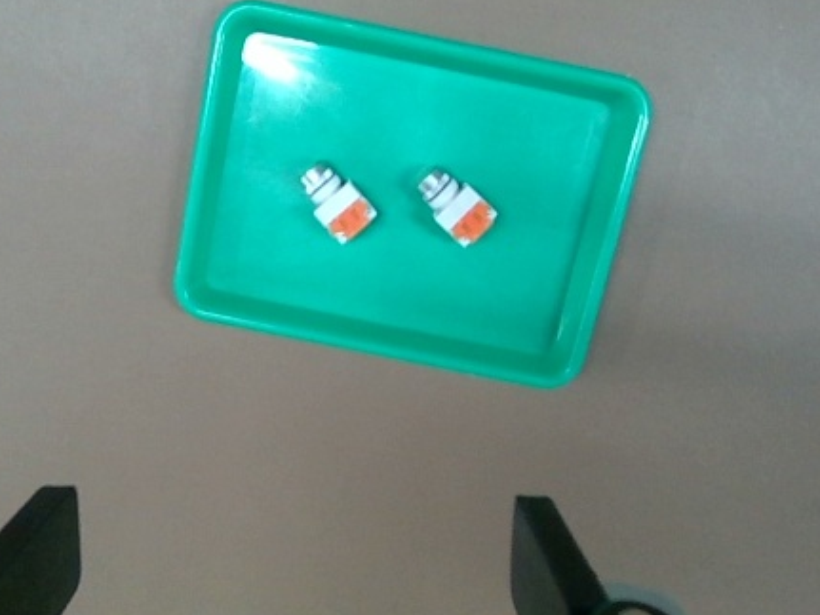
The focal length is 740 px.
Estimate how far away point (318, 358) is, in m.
0.627
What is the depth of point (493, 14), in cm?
56.8
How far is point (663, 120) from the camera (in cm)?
58.1
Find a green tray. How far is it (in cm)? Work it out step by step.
Position in the image: (381, 103)
Edge pixels: (196, 153), (616, 237)
Size in the image = sqrt((616 - 196)^2 + (237 - 153)^2) = 428 px
Physical size ≈ 33.5 cm
Distance = focal length * physical size / size in the image = 740 * 33.5 / 428 = 57.9 cm
